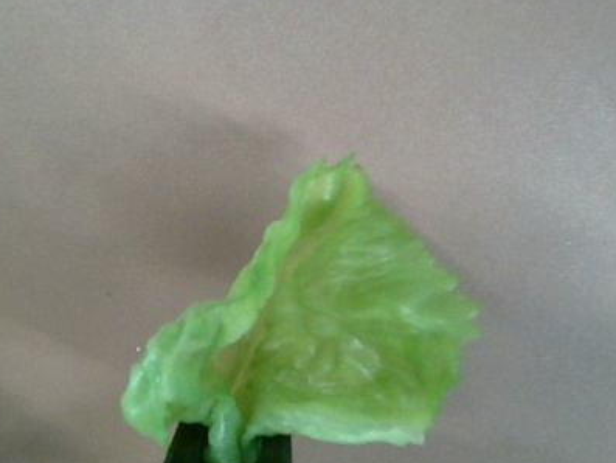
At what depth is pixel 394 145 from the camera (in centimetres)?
19.2

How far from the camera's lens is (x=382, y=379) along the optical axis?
0.477 ft

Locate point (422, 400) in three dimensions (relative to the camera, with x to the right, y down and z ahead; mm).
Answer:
(28, 41, 147)

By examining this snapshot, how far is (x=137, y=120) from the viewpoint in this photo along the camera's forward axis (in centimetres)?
18.8

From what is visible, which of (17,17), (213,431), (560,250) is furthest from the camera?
(560,250)

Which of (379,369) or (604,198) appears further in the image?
(604,198)

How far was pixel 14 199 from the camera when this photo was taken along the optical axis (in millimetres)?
193

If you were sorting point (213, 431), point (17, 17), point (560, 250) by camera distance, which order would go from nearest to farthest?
point (213, 431) → point (17, 17) → point (560, 250)

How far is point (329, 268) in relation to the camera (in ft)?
0.484

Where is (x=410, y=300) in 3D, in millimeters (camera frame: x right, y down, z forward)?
(25, 17, 149)

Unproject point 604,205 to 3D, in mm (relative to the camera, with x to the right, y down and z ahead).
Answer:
(95, -8, 198)

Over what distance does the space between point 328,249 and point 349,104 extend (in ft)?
0.196

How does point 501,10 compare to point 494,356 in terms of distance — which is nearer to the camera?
point 501,10

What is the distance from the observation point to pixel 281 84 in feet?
0.611

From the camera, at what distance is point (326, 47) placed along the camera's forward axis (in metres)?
0.184

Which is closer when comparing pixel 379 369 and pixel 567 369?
pixel 379 369

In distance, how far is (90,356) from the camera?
207mm

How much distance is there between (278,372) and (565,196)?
0.376 feet

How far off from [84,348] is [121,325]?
17mm

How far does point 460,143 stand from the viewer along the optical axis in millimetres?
192

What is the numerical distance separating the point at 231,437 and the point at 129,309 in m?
0.084

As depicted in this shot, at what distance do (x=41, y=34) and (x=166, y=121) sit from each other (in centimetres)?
4.6

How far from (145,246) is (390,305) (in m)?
0.090
